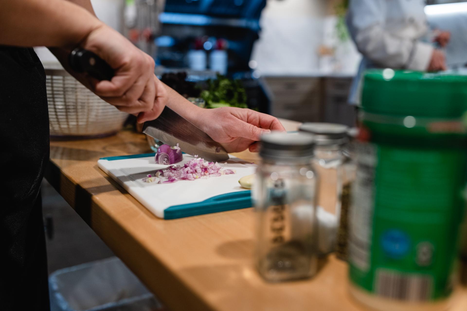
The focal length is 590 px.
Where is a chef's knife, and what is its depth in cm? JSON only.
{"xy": [164, 122], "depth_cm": 97.0}
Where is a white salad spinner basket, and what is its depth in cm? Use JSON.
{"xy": [77, 108], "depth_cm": 123.1}
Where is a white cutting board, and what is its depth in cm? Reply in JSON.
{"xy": [180, 190], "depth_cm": 89.5}
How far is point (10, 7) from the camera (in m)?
0.749
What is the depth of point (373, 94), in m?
0.600
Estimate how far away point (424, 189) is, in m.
0.584
